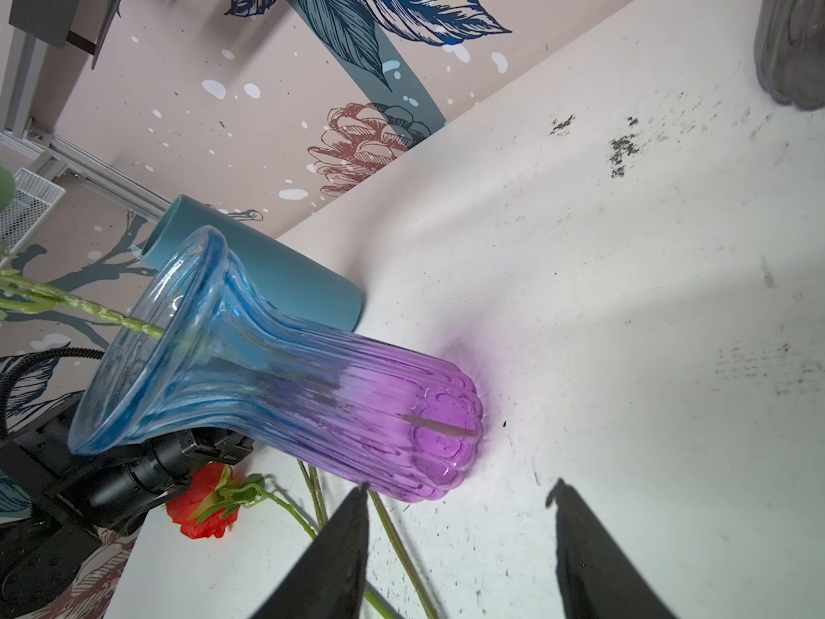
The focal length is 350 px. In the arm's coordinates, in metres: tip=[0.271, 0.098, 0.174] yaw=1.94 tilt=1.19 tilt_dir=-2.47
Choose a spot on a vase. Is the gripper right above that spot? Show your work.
Vase: at (289, 385)
Going straight down, the gripper lands at: (623, 536)
Gap right in the image ≈ -0.105 m
Gap up in the image ≈ 0.058 m
Image right, in the arm's axes = (cos(yaw), sin(yaw)) = (cos(1.94), sin(1.94)) = (-0.361, 0.933)
Image up, in the arm's axes = (-sin(yaw), cos(yaw)) = (-0.933, -0.361)
Move = gap right × image right + gap up × image up = -0.105 × (-0.361, 0.933) + 0.058 × (-0.933, -0.361) = (-0.016, -0.119) m
Target = tip + move = (0.271, 0.098) + (-0.016, -0.119) = (0.255, -0.021) m
Length of the move = √((-0.016)² + (-0.119)²) = 0.120 m
Lined up (within 0.02 m)? 0.120 ≥ 0.02, so no
